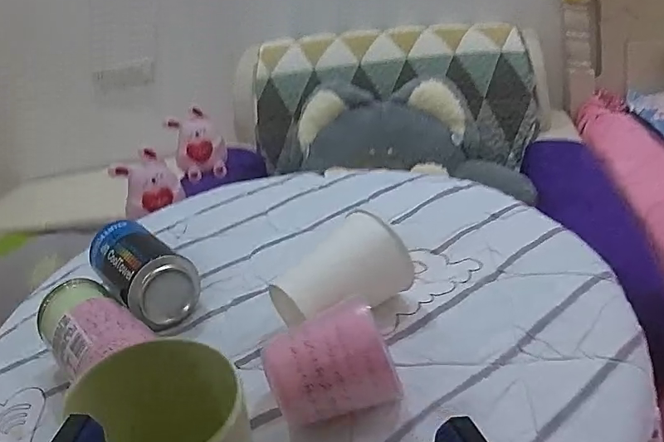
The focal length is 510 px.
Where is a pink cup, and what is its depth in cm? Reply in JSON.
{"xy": [328, 367], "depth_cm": 27.3}
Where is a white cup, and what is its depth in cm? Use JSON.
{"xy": [365, 263], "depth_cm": 33.7}
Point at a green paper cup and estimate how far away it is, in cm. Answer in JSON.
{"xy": [167, 405], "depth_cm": 23.9}
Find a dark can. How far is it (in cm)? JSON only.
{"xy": [158, 285], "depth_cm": 39.2}
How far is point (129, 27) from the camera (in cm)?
135.6
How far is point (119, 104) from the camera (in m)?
1.532
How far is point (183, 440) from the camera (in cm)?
24.6
